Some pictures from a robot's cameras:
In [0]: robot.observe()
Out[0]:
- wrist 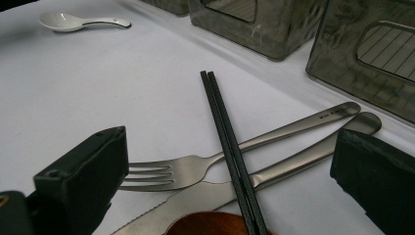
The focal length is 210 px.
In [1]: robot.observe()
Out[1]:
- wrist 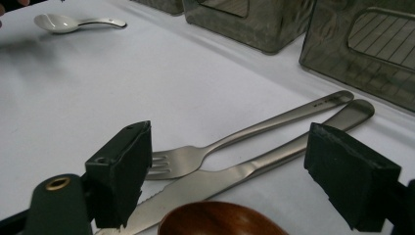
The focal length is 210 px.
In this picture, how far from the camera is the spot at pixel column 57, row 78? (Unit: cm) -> 24.5 centimeters.
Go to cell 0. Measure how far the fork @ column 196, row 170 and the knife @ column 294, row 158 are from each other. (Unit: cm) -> 6.7 centimeters.
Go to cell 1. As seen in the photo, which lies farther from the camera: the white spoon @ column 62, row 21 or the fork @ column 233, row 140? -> The white spoon.
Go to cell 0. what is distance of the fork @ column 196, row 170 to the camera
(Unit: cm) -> 14.9 centimeters.
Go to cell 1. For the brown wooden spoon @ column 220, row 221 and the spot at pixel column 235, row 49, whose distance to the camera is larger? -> The spot at pixel column 235, row 49.
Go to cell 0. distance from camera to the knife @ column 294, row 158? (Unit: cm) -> 14.2 centimeters.
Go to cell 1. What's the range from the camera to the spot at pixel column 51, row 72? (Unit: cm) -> 25.6 centimeters.
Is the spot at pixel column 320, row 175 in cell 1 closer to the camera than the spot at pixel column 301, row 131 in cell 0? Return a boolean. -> True
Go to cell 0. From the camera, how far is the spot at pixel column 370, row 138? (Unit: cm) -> 7.1 centimeters.
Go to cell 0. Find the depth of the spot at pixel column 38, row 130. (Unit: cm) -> 19.4 centimeters.
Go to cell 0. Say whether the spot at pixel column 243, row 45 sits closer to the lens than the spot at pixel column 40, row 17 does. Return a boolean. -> True
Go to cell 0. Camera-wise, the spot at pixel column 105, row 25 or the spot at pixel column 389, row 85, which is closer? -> The spot at pixel column 389, row 85.
